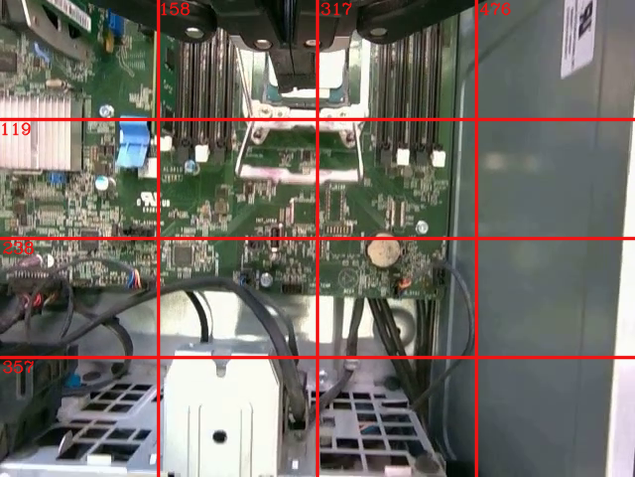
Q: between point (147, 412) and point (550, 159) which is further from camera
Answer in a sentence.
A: Comparing how far point (147, 412) and point (550, 159) are from the camera, the farther is point (147, 412).
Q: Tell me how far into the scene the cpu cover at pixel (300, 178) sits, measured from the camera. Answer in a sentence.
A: The cpu cover at pixel (300, 178) has a depth from the camera of 239 millimeters.
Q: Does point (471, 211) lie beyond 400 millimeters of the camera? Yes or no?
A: no
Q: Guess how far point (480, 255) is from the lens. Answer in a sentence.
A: As far as I can tell, point (480, 255) is 200 millimeters from the camera.
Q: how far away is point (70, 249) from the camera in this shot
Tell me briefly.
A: The range from the camera to point (70, 249) is 241 millimeters.
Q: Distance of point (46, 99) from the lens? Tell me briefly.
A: The range from the camera to point (46, 99) is 228 millimeters.
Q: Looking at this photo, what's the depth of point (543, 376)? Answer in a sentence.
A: From where the picture was taken, point (543, 376) is about 142 millimeters away.
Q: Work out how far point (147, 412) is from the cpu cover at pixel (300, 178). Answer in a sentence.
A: The straight-line distance between point (147, 412) and the cpu cover at pixel (300, 178) is 158 millimeters.
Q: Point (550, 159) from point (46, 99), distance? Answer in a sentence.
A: The segment joining point (550, 159) and point (46, 99) has a length of 264 millimeters.
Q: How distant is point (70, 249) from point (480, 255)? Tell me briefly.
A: Between point (480, 255) and point (70, 249), the distance is 239 millimeters.
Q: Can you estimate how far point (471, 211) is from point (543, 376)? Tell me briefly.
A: distance from point (543, 376) to point (471, 211) is roughly 96 millimeters
